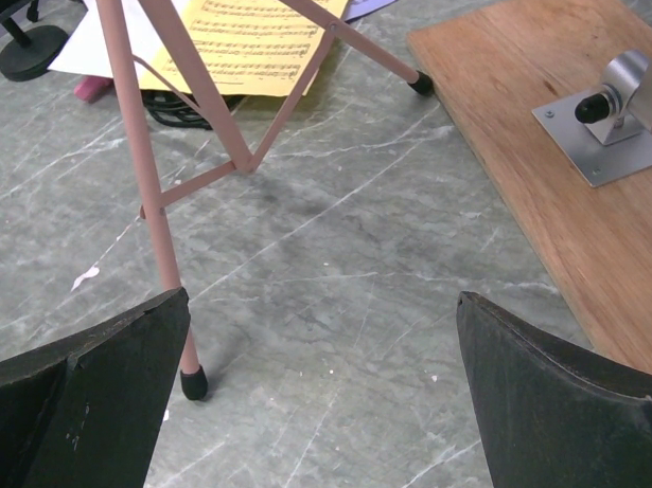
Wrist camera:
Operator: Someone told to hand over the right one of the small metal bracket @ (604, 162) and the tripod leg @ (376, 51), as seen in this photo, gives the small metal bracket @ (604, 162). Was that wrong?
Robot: No
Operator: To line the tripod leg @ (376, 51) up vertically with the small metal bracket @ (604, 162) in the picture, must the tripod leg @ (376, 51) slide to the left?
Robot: No
